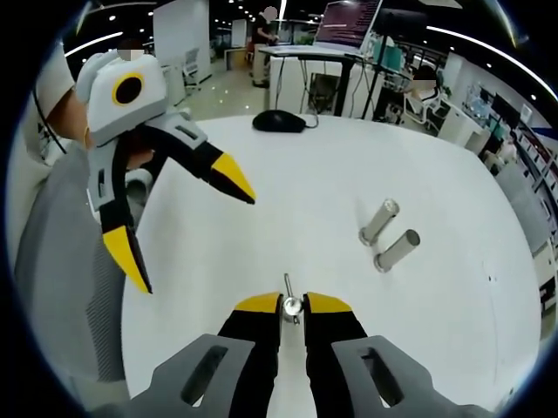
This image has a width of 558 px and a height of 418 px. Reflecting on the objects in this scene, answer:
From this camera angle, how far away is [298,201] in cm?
24.5

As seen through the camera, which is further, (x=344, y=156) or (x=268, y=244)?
(x=344, y=156)

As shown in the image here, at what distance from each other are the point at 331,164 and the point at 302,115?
0.642 feet

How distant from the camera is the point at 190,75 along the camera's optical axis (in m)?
2.37

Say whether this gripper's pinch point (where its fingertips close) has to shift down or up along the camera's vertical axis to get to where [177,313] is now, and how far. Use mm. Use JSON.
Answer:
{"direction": "down", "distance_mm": 42}

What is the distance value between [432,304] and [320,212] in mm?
200

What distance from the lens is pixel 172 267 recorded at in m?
0.17

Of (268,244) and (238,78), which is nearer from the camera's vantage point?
(268,244)

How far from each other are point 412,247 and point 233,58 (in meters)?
5.24

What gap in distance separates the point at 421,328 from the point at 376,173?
257 millimetres

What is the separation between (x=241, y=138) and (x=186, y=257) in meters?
0.25

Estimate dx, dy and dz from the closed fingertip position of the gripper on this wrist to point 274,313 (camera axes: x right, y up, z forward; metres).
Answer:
(-0.011, 0.012, -0.044)

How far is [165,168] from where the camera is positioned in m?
0.27

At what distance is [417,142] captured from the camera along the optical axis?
41.0 cm

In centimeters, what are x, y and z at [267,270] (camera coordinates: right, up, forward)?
(-2.2, -6.0, 18.7)

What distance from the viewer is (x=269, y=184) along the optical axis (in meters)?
0.26

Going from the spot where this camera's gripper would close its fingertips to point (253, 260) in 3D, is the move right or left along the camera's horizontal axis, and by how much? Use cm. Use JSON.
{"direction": "left", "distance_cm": 4.1}

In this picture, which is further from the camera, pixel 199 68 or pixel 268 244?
pixel 199 68

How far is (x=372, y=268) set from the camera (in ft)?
0.63

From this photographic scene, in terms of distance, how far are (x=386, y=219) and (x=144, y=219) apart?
31.1cm

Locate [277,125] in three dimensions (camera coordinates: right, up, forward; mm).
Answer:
(-21, 174, 340)

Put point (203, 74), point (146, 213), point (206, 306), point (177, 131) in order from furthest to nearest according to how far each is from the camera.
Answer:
point (203, 74)
point (146, 213)
point (206, 306)
point (177, 131)

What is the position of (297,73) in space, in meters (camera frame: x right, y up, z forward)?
(0.093, 1.365, 1.435)

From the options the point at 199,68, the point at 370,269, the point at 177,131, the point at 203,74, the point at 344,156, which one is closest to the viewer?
the point at 177,131

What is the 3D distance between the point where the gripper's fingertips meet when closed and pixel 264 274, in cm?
6.4

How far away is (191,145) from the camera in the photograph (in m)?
0.13

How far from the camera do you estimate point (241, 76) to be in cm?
333.2
